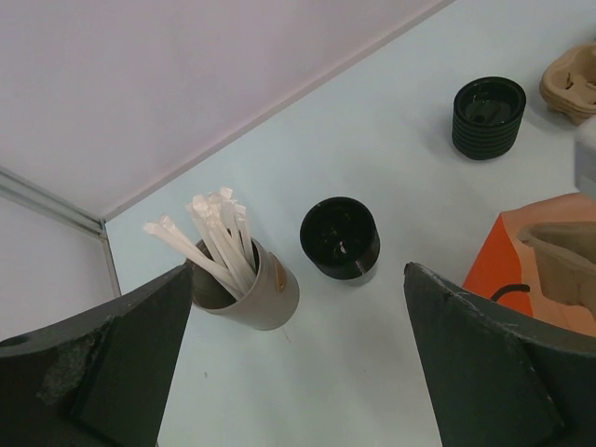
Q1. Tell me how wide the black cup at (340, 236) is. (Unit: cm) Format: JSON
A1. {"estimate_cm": 9.2}

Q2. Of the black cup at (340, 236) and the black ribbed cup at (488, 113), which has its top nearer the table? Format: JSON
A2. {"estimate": "black ribbed cup"}

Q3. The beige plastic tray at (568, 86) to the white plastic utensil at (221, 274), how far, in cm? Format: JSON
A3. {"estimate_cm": 57.2}

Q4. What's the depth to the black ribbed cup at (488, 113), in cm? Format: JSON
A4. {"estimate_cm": 50.8}

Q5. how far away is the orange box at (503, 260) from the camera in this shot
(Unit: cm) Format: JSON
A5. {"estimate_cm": 26.8}

